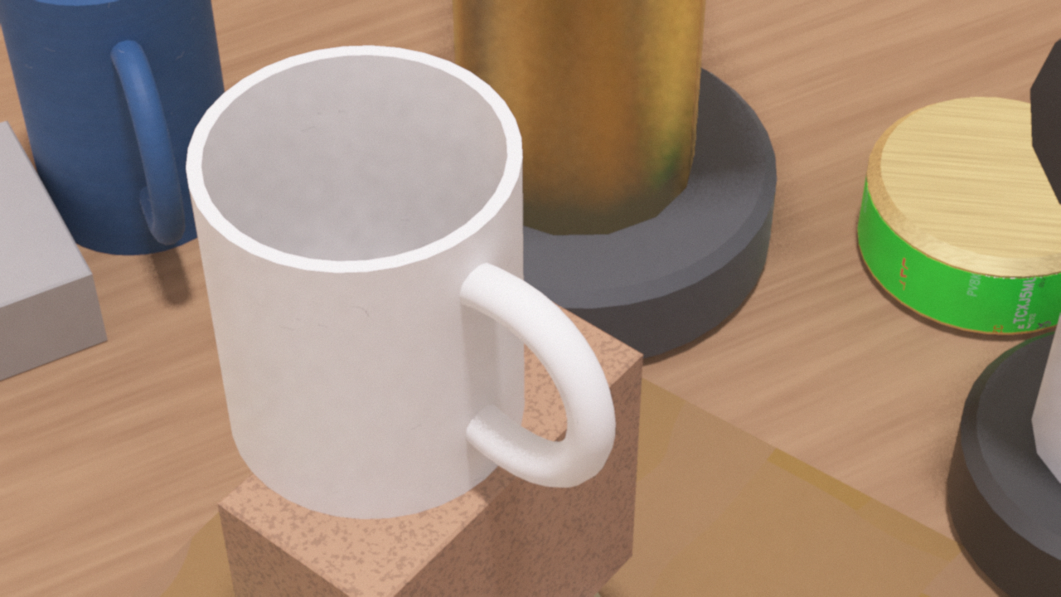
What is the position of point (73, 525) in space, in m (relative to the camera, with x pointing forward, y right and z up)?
(0.604, -0.137, -0.068)

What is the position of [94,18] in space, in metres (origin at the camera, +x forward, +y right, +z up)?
(0.609, -0.132, 0.085)

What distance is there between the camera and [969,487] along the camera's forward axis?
1.897 ft

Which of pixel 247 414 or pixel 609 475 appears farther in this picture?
pixel 609 475

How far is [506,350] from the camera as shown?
44.3 centimetres

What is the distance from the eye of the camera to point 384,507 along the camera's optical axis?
1.485ft

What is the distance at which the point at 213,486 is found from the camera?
0.614m

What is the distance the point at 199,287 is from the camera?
67.2 centimetres

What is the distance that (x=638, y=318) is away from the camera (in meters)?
0.628

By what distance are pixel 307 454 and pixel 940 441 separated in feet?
0.832

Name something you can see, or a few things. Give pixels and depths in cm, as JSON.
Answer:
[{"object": "mug", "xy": [387, 336], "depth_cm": 41.2}]

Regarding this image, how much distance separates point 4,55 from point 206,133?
35.8cm

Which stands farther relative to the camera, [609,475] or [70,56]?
[70,56]

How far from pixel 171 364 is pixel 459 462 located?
221 mm

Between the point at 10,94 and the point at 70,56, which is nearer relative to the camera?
the point at 70,56

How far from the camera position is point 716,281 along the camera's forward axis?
25.02 inches

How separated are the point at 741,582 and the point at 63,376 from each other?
0.226 meters

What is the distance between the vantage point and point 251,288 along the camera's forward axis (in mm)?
410
